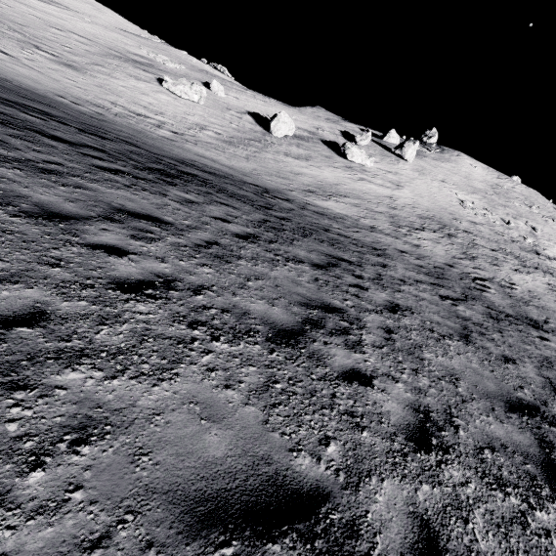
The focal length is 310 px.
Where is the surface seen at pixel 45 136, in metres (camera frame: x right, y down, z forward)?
(-6.45, -3.92, 8.90)

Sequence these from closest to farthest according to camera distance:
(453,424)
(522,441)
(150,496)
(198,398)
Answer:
(150,496)
(198,398)
(453,424)
(522,441)

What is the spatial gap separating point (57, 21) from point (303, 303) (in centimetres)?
4238

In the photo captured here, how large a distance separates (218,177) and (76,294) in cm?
1179

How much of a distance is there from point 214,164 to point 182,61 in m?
33.9

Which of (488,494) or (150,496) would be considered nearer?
(150,496)

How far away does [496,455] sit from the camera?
4.03m

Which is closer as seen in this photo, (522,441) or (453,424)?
(453,424)

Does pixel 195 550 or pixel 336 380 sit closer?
pixel 195 550

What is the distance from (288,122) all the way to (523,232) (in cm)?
2905

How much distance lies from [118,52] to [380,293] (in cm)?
3809

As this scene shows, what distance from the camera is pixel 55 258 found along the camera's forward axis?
4.02m

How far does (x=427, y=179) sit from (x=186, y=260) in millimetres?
38167

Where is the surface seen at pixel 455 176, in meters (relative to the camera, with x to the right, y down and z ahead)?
(25.88, -14.70, 45.85)

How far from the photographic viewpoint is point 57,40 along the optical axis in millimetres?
26925

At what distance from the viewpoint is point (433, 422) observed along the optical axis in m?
4.13

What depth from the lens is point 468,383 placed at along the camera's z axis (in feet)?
18.6

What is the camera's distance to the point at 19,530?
5.48 feet

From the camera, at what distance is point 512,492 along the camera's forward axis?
11.5 feet

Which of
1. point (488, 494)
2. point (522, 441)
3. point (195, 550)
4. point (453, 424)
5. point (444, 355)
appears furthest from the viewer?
point (444, 355)

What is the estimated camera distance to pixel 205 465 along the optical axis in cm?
239

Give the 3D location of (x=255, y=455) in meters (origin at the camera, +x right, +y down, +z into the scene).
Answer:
(-0.19, 1.54, 2.64)

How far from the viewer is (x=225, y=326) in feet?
13.7
